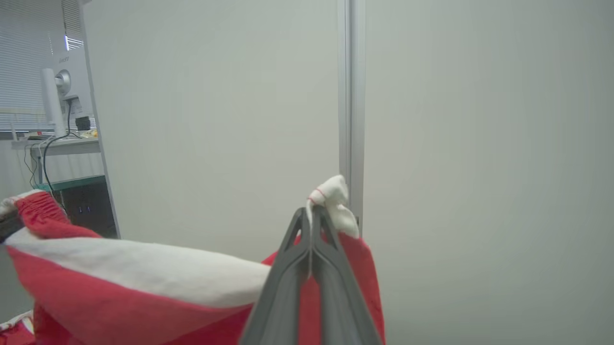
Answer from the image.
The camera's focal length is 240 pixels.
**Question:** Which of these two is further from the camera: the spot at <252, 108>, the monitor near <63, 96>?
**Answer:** the monitor near <63, 96>

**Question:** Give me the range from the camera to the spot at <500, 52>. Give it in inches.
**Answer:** 17.2 in

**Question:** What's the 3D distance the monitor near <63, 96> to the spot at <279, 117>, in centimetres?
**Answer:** 155.4 cm

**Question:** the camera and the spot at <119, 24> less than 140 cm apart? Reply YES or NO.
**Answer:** YES

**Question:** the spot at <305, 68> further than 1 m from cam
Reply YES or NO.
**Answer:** NO

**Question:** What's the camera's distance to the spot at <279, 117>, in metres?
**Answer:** 0.649 m

